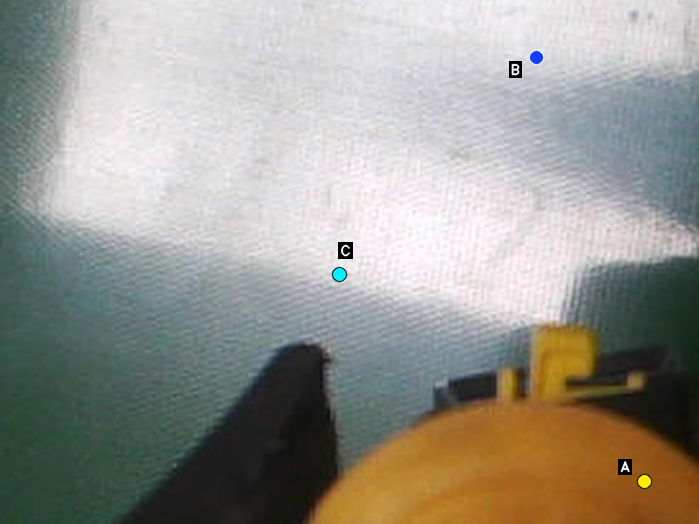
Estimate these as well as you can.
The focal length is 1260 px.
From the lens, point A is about 0.093 m away.
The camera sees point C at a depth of 0.193 m.
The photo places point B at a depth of 0.185 m.
